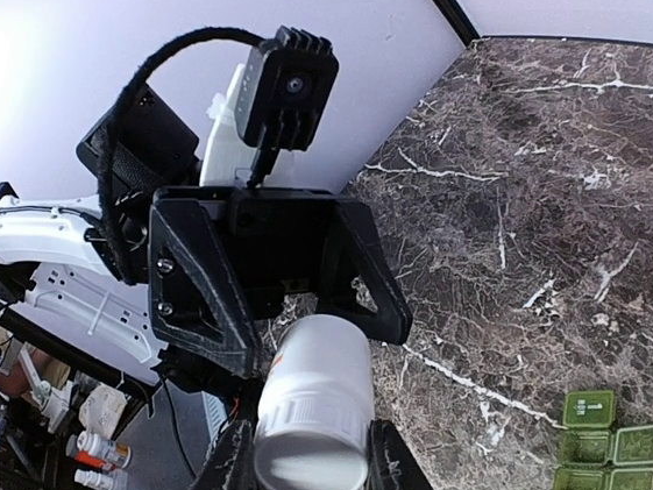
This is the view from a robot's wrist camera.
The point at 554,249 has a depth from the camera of 35.7 cm.
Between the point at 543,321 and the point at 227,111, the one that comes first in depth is the point at 227,111.
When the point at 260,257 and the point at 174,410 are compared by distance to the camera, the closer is the point at 260,257.
